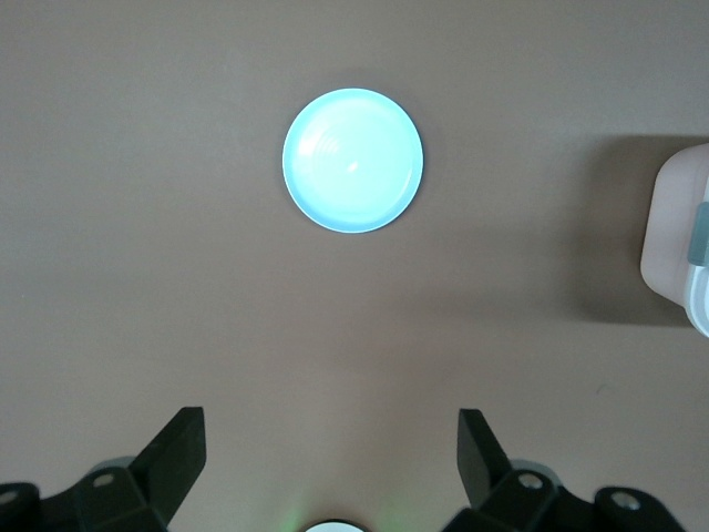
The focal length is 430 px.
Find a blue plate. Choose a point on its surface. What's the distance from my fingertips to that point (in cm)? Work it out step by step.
Where the fingertips would meet: pixel (331, 433), depth ≈ 16.4 cm
Blue plate: pixel (352, 154), depth ≈ 57.2 cm
Forward = object depth - fingertip depth = 57.2 - 16.4 = 40.8 cm
Right of the fingertips ≈ 0.3 cm
Down from the fingertips ≈ -21.7 cm
Straight-line distance = sqrt(forward^2 + right^2 + down^2) = sqrt(40.8^2 + 0.3^2 + (-21.7)^2) = 46.2 cm
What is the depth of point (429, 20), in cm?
53.8
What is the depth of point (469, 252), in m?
0.599
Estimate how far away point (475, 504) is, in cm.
12.2
